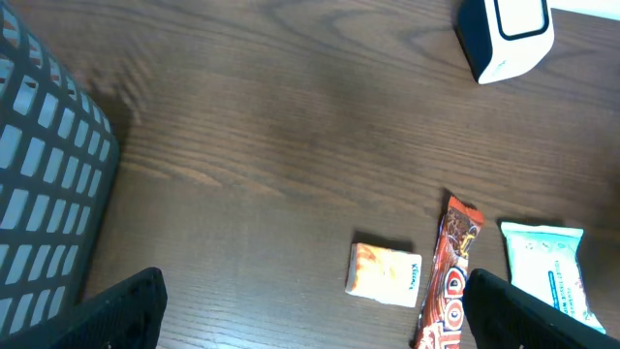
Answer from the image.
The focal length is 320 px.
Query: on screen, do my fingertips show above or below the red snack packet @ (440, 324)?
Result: In the picture, the fingertips are above the red snack packet @ (440, 324).
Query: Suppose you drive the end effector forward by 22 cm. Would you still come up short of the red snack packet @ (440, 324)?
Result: no
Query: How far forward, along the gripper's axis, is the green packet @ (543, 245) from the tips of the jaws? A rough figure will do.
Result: Roughly 21 cm ahead of the tips.
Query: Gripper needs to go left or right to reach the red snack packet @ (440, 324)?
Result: Should be right.
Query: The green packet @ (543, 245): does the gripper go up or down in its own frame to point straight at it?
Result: It's down.
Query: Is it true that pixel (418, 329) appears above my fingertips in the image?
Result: No.
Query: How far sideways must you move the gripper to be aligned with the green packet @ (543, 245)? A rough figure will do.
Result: 26 cm to the right, roughly.
